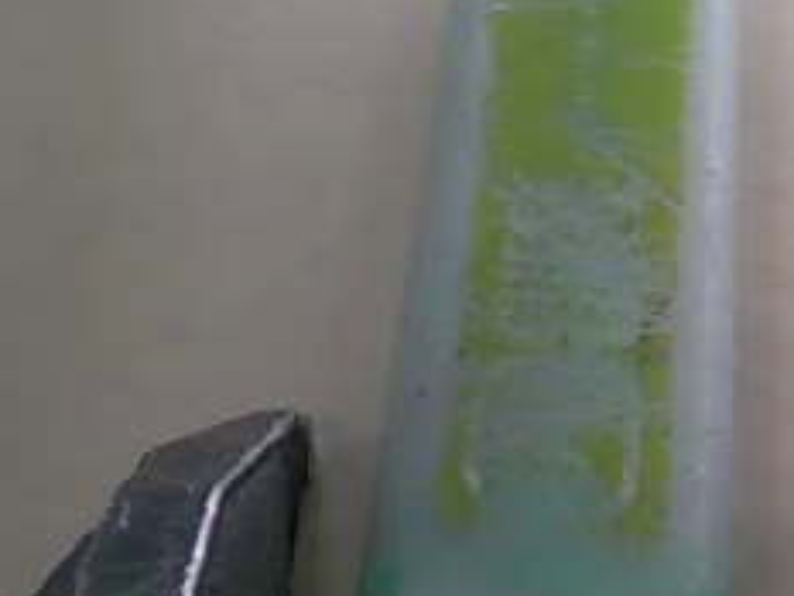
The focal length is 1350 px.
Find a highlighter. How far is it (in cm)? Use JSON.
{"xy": [556, 457], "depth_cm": 9.2}
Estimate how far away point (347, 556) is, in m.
0.10
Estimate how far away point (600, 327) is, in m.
0.10
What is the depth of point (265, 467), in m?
0.09
